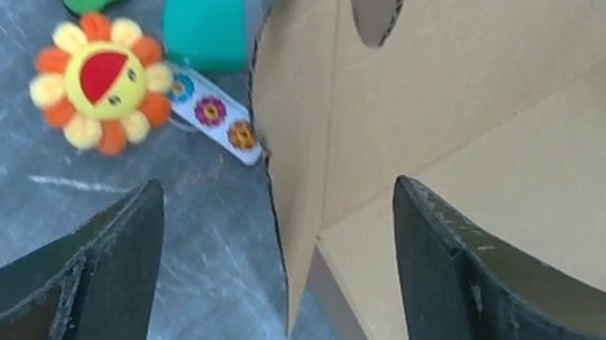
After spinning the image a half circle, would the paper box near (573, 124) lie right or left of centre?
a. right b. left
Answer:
b. left
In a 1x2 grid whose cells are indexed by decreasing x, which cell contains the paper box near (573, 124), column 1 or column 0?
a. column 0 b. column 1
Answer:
a. column 0
